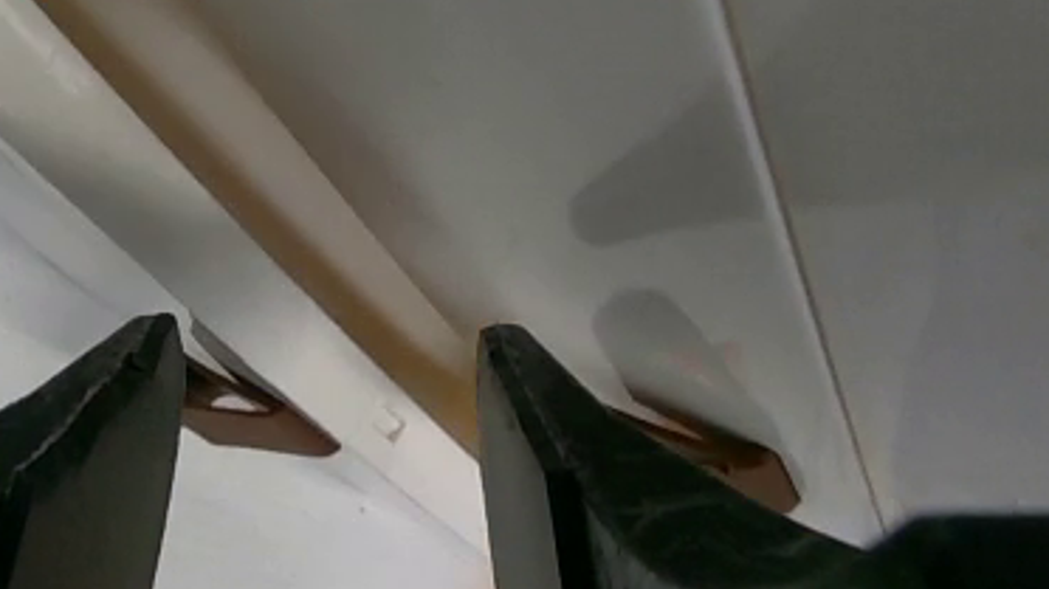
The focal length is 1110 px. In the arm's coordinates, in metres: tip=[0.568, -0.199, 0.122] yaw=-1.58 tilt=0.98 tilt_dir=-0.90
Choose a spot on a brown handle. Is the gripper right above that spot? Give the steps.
Brown handle: pixel (260, 421)
Going straight down, the gripper lands at: (255, 313)
Gap right in the picture ≈ 0.021 m
Gap up in the picture ≈ -0.035 m
Picture right, in the arm's axes = (cos(yaw), sin(yaw)) = (cos(-1.58), sin(-1.58)) = (-0.009, -1.000)
Picture up, in the arm's axes = (-sin(yaw), cos(yaw)) = (1.000, -0.009)
Move = gap right * picture right + gap up * picture up = 0.021 * (-0.009, -1.000) + (-0.035) * (1.000, -0.009) = (-0.035, -0.021) m
New position = tip + move = (0.568, -0.199) + (-0.035, -0.021) = (0.533, -0.220) m
Distance to move = sqrt((-0.035)^2 + (-0.021)^2) = 0.041 m
Lined up (within 0.02 m)? 0.041 >= 0.02, so no
